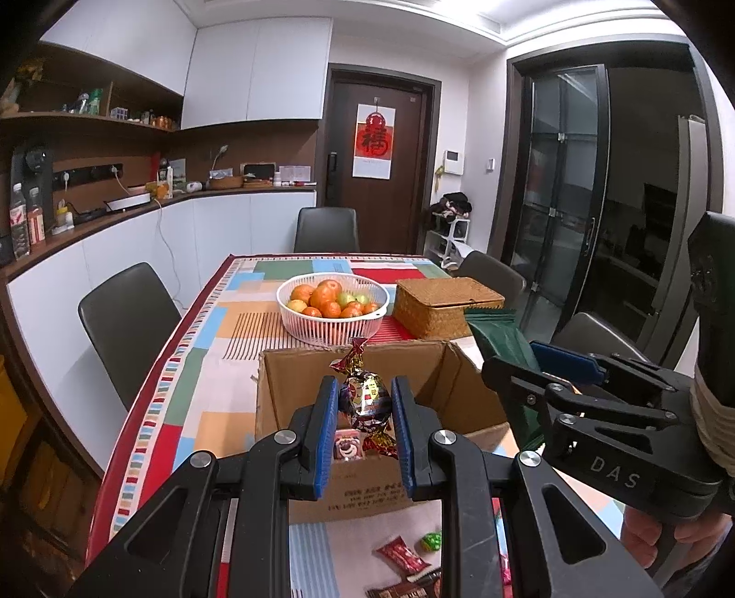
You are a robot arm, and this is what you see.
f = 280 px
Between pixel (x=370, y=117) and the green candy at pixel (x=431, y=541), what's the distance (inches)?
102.2 in
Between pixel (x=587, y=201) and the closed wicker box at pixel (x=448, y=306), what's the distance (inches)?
50.7 in
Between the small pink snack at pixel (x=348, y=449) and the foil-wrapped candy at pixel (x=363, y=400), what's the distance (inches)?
10.2 in
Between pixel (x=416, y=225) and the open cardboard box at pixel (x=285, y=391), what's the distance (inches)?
92.8 in
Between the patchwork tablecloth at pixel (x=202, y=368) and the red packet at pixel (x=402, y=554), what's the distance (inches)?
17.7 in
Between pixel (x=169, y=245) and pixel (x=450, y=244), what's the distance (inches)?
78.5 in
